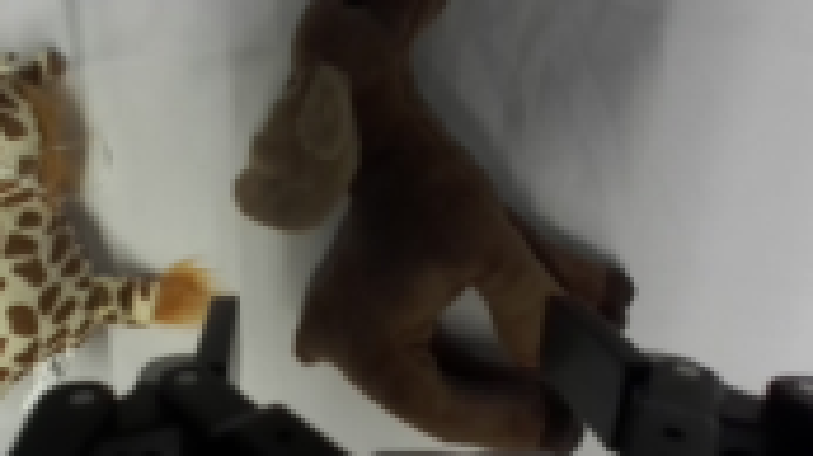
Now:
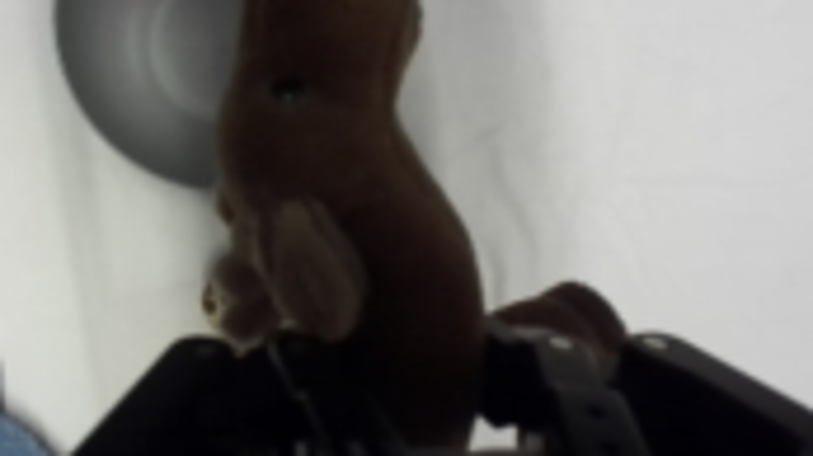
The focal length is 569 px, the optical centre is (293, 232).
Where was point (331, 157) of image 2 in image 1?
moved
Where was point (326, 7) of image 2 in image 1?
moved
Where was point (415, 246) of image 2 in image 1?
moved
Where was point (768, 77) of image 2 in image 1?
out of view
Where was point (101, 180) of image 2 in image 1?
out of view
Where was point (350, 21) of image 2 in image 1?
moved
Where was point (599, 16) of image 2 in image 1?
out of view
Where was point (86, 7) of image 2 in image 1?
out of view
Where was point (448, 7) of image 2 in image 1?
out of view
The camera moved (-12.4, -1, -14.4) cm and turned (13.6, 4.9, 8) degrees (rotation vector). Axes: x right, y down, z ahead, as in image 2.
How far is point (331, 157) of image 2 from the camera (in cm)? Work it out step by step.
Same point in image 1: it moved, so can't triangulate
Estimated depth ≈ 12.0 cm
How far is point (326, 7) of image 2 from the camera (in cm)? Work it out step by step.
Same point in image 1: it moved, so can't triangulate
Estimated depth ≈ 12.0 cm
